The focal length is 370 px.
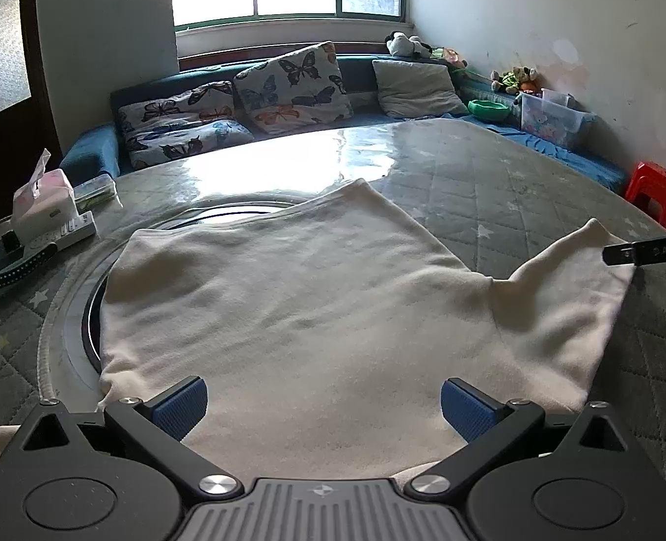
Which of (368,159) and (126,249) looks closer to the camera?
(126,249)

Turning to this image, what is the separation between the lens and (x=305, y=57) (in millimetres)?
1833

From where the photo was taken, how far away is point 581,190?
0.462 meters

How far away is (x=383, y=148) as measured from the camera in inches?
21.63

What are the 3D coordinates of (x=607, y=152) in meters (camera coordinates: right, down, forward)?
(1.658, -0.742, 1.649)

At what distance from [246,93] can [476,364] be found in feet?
6.464

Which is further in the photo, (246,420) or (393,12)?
(393,12)

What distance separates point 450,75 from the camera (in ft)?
7.684

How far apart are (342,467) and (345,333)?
9.5 cm

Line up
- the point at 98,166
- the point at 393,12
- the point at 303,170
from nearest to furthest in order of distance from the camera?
the point at 303,170
the point at 98,166
the point at 393,12

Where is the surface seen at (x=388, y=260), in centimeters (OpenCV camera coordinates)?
(4.6, -0.8, 30.0)

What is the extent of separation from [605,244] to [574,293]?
0.124 meters

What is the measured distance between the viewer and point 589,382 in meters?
0.183

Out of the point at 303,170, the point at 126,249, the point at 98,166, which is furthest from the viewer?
the point at 98,166

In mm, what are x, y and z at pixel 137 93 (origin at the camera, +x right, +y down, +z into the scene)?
(-1037, -969, 1587)

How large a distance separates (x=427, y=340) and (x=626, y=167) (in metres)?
2.238

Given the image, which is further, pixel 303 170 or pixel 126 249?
pixel 303 170

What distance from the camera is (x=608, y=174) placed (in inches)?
56.76

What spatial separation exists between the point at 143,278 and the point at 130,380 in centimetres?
10.2

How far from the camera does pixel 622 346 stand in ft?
0.706

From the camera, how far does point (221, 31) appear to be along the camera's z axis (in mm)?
2160

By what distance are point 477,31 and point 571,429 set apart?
3.052m

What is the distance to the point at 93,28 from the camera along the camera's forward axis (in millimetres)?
1333
